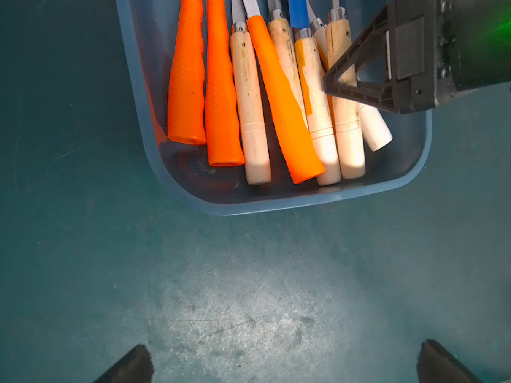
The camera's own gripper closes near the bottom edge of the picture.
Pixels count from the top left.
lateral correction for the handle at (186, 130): Left: 3.0in.
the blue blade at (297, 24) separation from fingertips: 10.6in.
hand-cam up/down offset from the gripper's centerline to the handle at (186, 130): Up: 2.1in.
